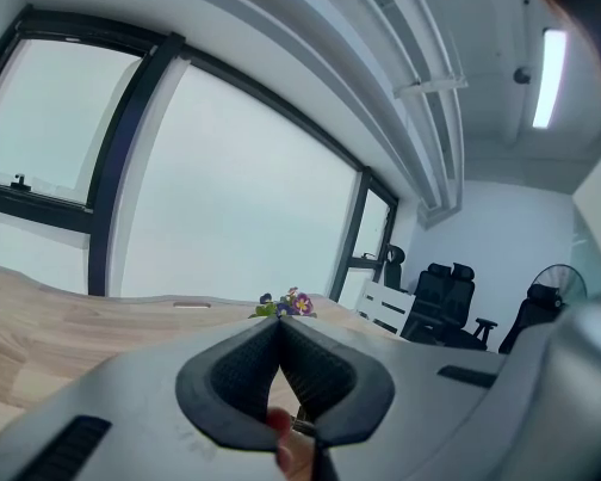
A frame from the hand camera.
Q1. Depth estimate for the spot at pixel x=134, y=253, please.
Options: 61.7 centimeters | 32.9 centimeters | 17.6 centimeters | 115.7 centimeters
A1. 61.7 centimeters

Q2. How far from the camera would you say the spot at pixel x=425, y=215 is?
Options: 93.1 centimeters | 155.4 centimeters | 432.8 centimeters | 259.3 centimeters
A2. 259.3 centimeters

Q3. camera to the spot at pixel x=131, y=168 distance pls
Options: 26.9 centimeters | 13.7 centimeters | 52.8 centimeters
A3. 52.8 centimeters

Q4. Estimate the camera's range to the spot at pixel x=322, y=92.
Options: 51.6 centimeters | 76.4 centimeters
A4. 76.4 centimeters

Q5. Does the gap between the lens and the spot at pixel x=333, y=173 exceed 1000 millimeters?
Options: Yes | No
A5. Yes

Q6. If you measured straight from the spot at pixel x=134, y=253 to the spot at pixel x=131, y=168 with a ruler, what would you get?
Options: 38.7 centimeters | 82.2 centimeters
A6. 38.7 centimeters

